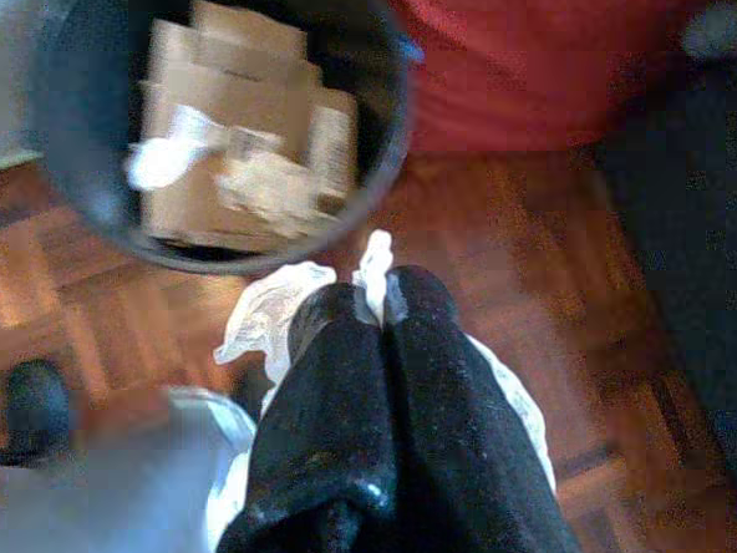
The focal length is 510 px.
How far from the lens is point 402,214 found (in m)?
0.713

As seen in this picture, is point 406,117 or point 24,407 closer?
point 406,117

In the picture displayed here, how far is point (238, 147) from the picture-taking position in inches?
20.32

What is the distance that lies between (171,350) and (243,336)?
1.978 ft

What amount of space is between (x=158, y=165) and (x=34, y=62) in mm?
131

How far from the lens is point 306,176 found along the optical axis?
0.519m

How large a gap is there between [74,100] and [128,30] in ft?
0.336

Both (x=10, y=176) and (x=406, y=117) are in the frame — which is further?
(x=10, y=176)

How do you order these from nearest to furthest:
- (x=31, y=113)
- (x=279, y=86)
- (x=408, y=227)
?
(x=31, y=113) → (x=279, y=86) → (x=408, y=227)

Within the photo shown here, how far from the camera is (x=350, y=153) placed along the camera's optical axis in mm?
538

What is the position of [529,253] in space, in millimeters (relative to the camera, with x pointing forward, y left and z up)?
(736, -235, 34)

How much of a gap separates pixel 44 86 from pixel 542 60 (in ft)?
1.612

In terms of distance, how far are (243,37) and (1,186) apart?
39.4 centimetres

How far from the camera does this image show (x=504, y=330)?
72.8 cm

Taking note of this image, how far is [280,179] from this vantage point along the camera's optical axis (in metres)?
0.517

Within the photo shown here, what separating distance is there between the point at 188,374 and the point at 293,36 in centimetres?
43.5

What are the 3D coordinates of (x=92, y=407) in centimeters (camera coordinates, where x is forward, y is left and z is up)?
(65.4, 35.7, -17.0)

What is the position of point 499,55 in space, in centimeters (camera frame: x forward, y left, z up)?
(53.7, -14.2, 23.8)

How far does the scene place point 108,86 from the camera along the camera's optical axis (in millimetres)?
473

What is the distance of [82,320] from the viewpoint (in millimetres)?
655

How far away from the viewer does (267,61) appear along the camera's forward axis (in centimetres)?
52.4

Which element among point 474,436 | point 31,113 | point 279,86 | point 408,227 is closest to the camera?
point 474,436

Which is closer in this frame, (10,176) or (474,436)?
(474,436)
